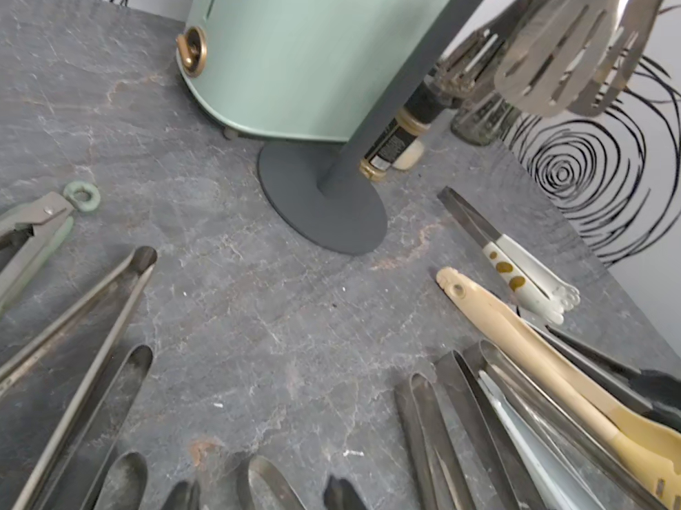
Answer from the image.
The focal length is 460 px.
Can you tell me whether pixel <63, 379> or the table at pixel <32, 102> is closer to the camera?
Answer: It looks like pixel <63, 379> is nearer.
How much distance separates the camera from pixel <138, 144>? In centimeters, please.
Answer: It's roughly 35cm from the lens.
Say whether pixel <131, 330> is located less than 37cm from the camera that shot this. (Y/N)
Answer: Y
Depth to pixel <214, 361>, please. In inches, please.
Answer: Depth: 11in.
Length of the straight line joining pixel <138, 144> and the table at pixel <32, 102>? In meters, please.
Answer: I'd say 0.08m.
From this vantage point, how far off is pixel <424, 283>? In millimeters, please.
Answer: That's 451mm.
